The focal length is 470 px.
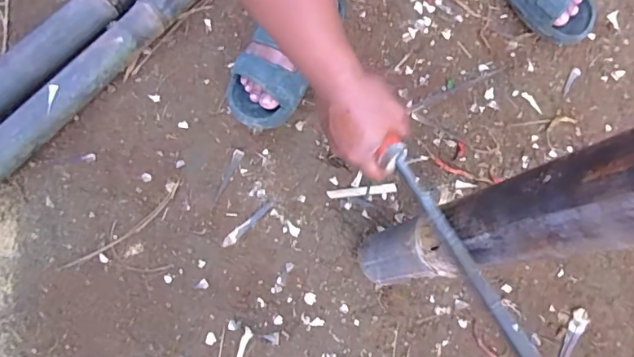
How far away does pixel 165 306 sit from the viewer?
2.271 feet

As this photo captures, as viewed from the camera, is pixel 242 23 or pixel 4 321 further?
pixel 242 23

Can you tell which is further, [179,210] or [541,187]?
[179,210]

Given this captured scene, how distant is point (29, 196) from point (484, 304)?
66.4 cm

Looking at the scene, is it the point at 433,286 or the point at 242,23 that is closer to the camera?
the point at 433,286

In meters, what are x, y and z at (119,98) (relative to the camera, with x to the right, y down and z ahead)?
(-0.317, -0.129, 0.754)

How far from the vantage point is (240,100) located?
2.373 feet

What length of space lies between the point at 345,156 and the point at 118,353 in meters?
0.457

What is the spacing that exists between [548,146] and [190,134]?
57.8 cm

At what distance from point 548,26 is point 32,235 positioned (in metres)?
0.880

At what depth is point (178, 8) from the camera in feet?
2.505

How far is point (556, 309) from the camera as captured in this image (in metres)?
0.702

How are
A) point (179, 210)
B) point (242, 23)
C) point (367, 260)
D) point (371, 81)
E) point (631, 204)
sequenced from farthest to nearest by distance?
1. point (242, 23)
2. point (179, 210)
3. point (367, 260)
4. point (371, 81)
5. point (631, 204)

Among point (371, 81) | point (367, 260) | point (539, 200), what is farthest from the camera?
point (367, 260)

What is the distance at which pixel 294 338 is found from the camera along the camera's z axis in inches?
26.78

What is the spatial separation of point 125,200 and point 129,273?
0.368ft

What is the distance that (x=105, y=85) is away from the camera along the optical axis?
0.743 m

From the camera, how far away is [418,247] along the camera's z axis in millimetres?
518

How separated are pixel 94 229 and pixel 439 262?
1.689 feet

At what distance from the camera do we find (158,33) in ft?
2.482

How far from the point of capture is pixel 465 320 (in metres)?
0.698

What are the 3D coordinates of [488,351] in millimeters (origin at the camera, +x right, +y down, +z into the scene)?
(252, 254, 690)

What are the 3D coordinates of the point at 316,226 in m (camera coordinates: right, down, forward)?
(-0.001, 0.074, 0.714)
